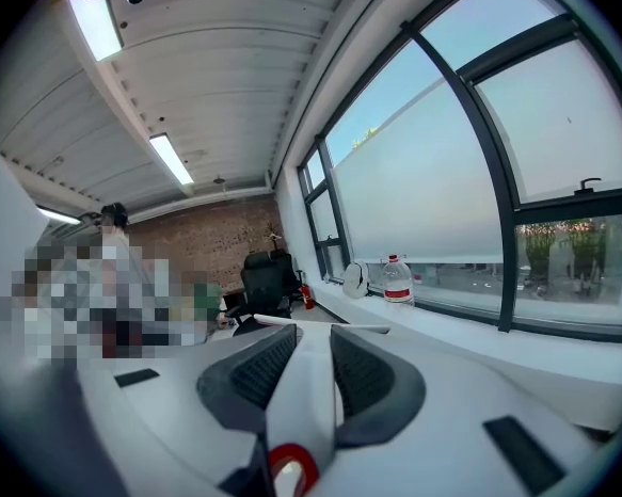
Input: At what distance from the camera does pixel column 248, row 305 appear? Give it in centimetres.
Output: Approx. 171.2 cm
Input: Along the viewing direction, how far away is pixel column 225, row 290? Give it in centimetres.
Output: Approx. 322.5 cm
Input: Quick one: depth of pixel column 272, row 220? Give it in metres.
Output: Approx. 3.685 m
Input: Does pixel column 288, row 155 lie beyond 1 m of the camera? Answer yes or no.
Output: Yes
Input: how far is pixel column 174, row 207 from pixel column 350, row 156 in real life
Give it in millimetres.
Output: Approx. 3454 mm
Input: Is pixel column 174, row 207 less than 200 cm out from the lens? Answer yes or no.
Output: No
